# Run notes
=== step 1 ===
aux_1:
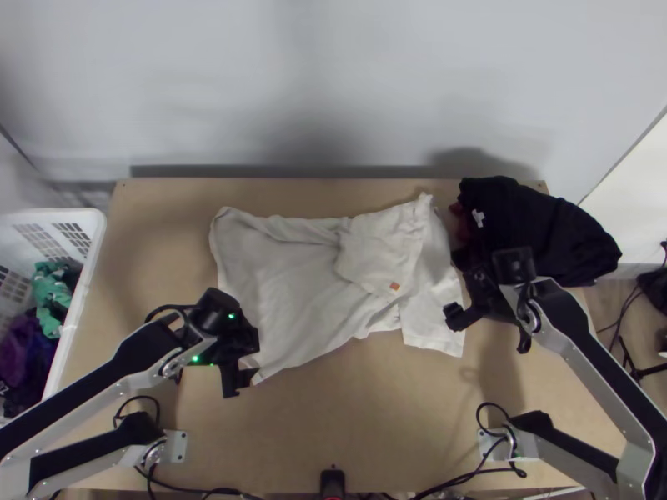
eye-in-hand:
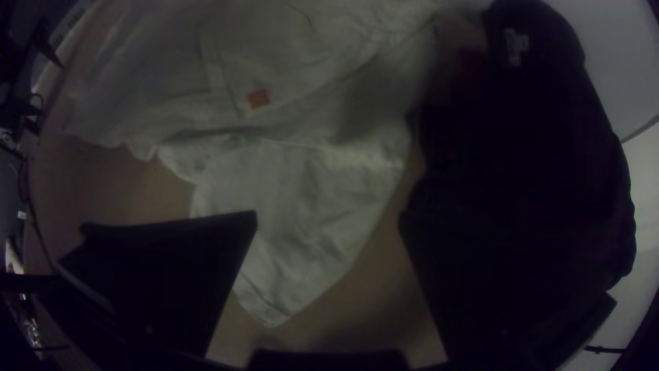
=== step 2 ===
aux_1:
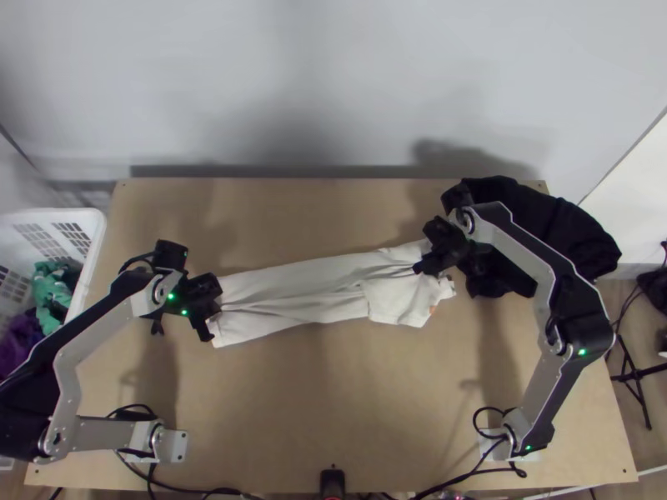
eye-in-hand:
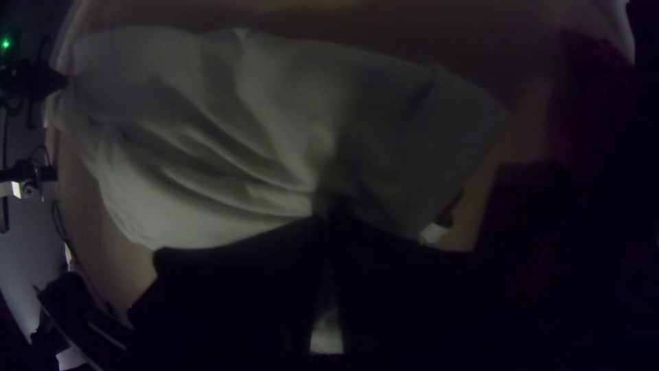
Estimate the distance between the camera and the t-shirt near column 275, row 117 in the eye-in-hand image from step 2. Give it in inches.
4.8 inches.

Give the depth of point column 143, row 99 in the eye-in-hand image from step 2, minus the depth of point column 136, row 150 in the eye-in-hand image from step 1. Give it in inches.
-2.9 inches.

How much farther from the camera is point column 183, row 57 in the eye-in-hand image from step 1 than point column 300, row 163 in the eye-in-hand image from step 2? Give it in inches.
4.7 inches.

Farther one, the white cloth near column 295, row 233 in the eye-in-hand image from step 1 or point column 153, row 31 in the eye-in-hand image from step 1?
Point column 153, row 31 in the eye-in-hand image from step 1.

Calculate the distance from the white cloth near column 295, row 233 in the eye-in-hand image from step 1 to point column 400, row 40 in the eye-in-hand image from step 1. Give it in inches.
10.4 inches.

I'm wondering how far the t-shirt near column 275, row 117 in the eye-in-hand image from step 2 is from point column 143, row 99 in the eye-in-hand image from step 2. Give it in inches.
4.5 inches.

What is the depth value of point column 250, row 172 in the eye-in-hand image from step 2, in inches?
5.0 inches.

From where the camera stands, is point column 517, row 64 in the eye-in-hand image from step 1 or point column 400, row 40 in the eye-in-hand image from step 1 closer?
Point column 517, row 64 in the eye-in-hand image from step 1.

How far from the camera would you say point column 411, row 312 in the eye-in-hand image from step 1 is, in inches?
7.1 inches.

